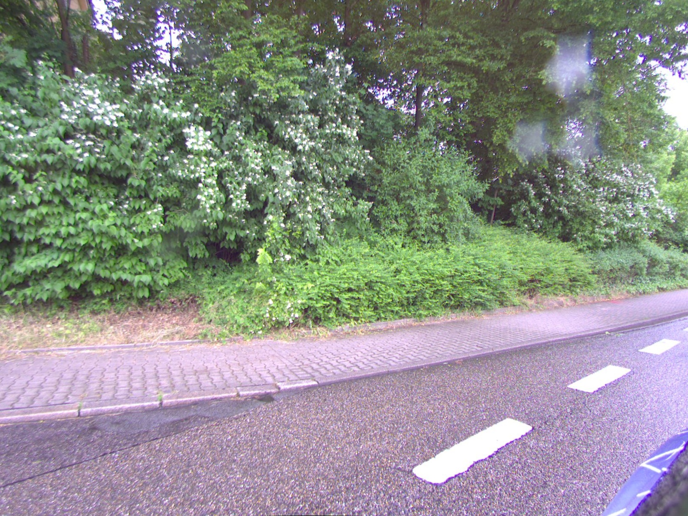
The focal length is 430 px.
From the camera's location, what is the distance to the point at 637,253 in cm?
1385

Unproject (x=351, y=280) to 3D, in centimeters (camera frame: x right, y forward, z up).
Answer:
(12, 738, -37)

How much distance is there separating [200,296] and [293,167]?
2603 millimetres

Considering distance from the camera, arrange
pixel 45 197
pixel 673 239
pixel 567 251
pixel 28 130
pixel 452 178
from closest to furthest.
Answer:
pixel 45 197
pixel 28 130
pixel 452 178
pixel 567 251
pixel 673 239

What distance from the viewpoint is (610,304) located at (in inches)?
442

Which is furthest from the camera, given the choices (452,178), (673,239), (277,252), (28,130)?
(673,239)

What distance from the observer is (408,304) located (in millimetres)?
8492

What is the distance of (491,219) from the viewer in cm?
1401

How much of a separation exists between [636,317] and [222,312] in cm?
852

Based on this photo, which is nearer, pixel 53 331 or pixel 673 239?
pixel 53 331

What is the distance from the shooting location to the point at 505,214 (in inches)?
595

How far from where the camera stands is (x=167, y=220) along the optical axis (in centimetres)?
662

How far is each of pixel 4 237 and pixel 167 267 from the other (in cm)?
244

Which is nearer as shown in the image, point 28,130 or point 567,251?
point 28,130

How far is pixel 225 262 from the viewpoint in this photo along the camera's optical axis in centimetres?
831

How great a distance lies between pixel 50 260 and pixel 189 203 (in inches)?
81.5

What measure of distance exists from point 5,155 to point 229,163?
2.92 metres

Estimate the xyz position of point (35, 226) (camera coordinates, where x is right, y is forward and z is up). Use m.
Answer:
(-4.22, 5.54, 0.41)

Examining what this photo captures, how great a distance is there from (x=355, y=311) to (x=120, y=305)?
12.6 ft

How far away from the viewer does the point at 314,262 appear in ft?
23.9

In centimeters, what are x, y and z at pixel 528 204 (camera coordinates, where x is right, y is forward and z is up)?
(556, 1340, 156)

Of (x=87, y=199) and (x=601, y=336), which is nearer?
(x=87, y=199)

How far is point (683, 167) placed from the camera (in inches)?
1355
